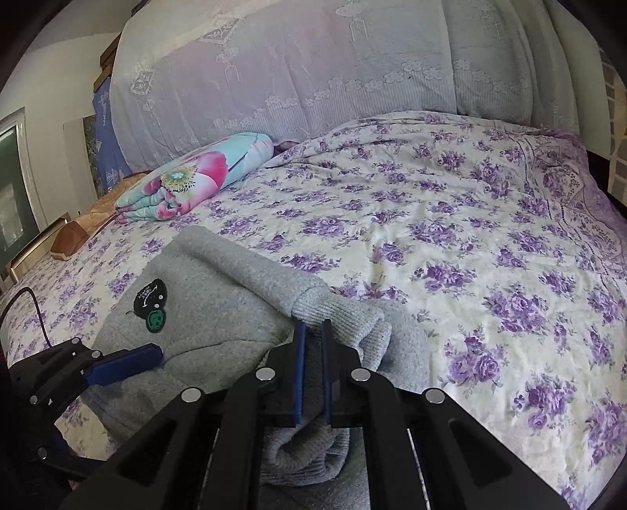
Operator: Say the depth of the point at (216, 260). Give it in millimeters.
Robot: approx. 161 mm
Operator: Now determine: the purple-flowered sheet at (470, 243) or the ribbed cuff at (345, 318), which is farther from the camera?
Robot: the purple-flowered sheet
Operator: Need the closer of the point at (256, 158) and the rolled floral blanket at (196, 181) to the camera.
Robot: the rolled floral blanket at (196, 181)
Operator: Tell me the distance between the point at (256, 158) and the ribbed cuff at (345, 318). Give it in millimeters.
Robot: approx. 679 mm
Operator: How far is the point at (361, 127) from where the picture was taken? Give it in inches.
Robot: approx. 21.8 in
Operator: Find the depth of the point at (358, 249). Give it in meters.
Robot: approx. 0.283 m
